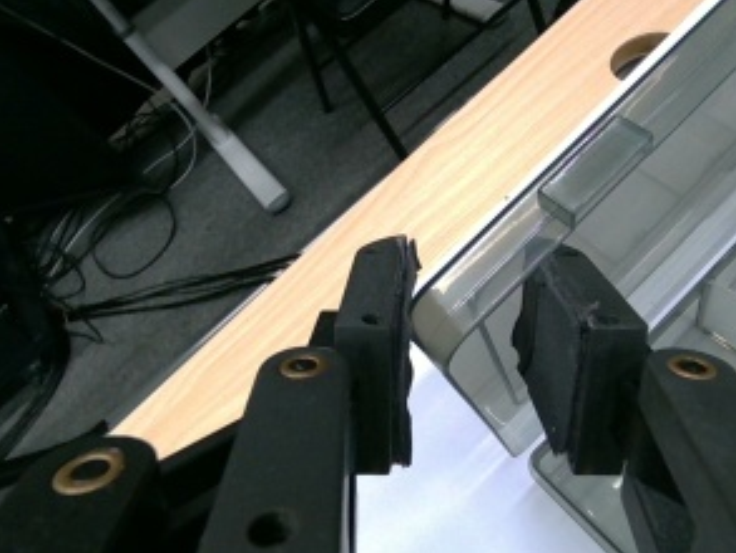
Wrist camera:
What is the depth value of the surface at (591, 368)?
3.1 inches
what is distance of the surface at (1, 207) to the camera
64.2 inches
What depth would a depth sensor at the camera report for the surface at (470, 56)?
55.1 inches
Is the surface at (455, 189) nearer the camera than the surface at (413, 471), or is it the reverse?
the surface at (413, 471)
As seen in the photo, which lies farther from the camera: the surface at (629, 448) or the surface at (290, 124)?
the surface at (290, 124)
